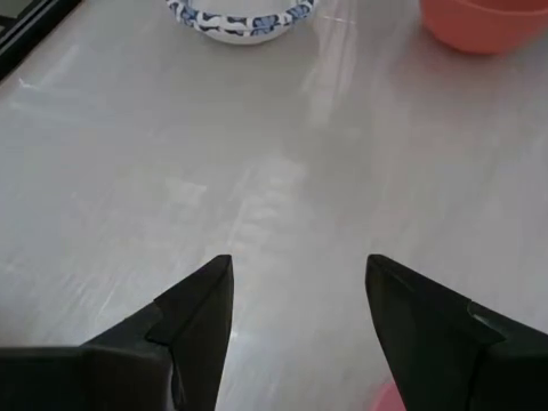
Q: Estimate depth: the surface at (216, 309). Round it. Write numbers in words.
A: Eight centimetres
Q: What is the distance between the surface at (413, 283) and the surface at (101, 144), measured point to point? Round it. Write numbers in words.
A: Thirty-seven centimetres
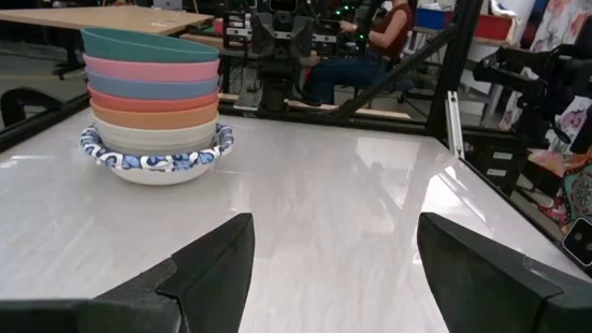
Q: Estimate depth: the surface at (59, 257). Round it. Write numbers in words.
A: Thirty-three centimetres
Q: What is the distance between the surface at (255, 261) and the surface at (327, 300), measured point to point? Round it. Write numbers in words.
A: Nine centimetres
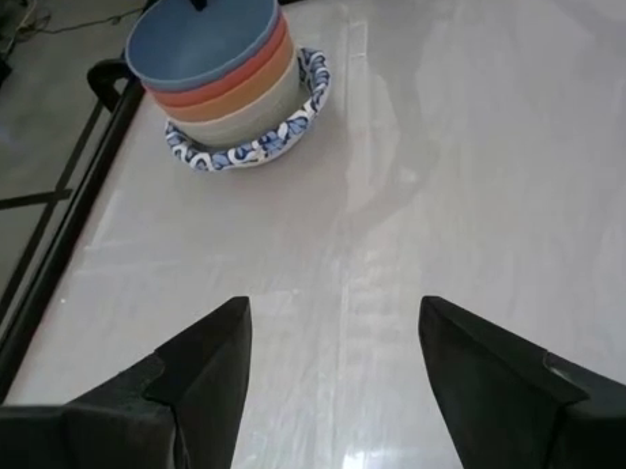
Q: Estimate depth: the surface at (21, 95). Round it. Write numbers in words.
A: Three hundred five centimetres
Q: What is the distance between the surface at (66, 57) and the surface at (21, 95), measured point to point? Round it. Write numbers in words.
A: Forty-five centimetres
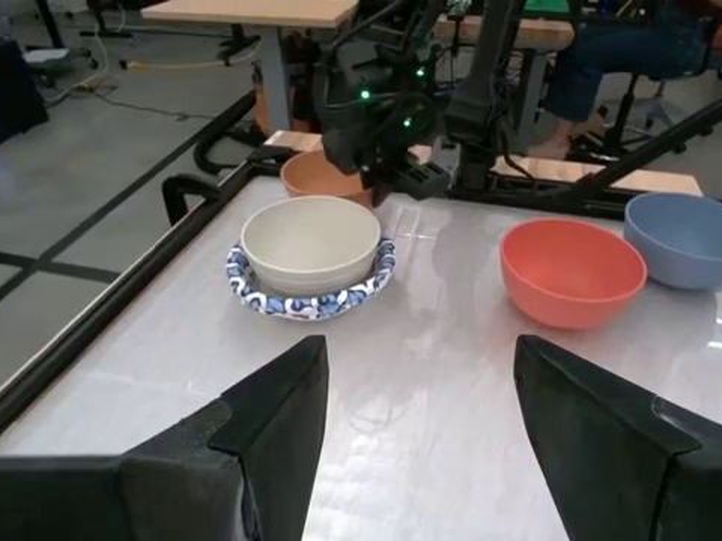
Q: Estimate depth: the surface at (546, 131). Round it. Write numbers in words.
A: Two hundred seventy centimetres
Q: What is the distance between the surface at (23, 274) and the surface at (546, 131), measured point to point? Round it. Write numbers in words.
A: Two hundred seventy-one centimetres
